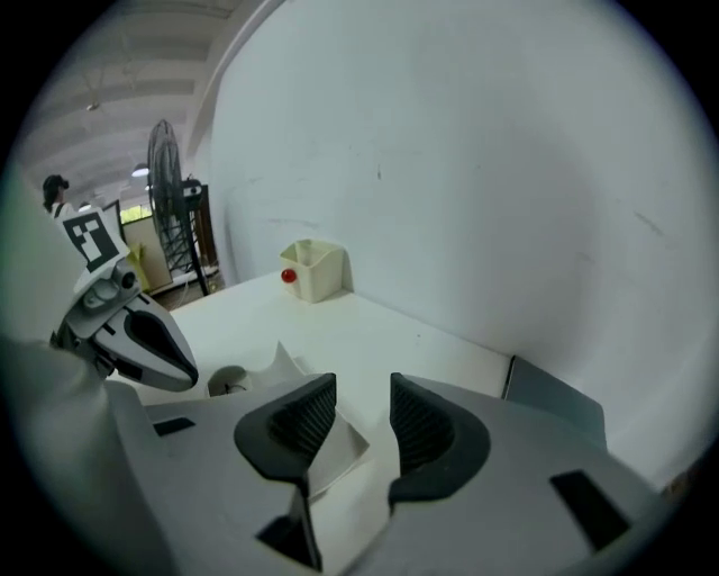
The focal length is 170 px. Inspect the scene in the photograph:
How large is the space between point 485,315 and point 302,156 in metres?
0.558

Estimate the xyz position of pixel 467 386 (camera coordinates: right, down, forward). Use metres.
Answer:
(0.158, 0.144, 0.207)

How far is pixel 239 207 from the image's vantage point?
0.672m

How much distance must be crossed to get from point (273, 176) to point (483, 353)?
0.738 meters

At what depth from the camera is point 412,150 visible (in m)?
0.235

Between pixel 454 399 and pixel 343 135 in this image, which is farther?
pixel 343 135

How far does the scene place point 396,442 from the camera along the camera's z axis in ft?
0.484

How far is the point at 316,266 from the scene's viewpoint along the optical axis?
1.076 feet

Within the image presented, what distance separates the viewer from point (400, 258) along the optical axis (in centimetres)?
31.8

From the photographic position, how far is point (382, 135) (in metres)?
0.251

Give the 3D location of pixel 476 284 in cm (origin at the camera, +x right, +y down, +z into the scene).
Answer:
(19.3, -0.8, 25.1)

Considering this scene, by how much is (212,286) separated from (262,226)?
118.4 cm

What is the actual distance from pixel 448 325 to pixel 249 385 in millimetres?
345

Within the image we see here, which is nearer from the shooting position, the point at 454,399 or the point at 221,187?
the point at 454,399

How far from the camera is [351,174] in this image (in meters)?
0.316

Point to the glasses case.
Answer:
(336, 449)

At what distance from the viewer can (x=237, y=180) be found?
619 mm

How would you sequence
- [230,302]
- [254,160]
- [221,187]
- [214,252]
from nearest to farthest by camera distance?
[230,302], [254,160], [221,187], [214,252]
